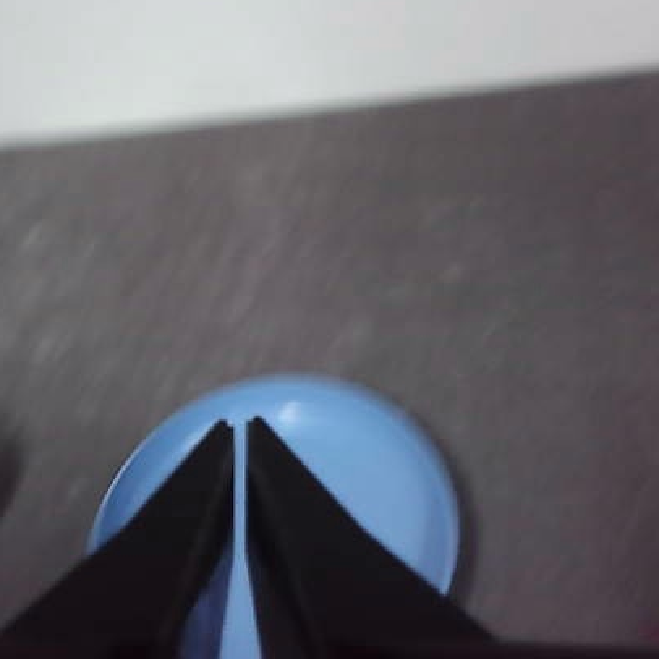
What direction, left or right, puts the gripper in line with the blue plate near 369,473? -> Right
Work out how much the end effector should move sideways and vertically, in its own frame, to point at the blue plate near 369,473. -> Right by 3.1 in and down by 7.7 in
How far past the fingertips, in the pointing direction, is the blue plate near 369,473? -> 9.9 in
